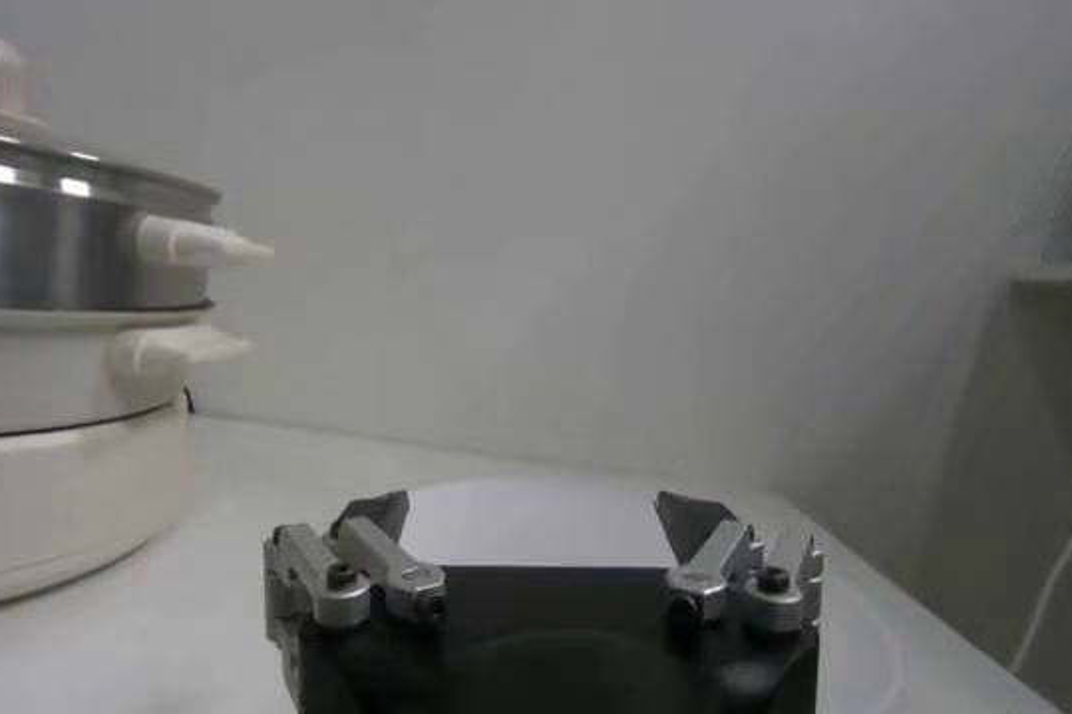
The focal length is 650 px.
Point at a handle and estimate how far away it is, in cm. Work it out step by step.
Location: (150, 351)
Endpoints: (109, 354), (252, 343)
Apparent size = √((252 - 109)² + (354 - 343)²) = 143 px
True size ≈ 8.3 cm
Depth = focal length · true size / apparent size = 650 · 8.3 / 143 = 37.7 cm
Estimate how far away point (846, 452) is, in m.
0.755
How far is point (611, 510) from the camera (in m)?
0.543
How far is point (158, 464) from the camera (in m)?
0.396
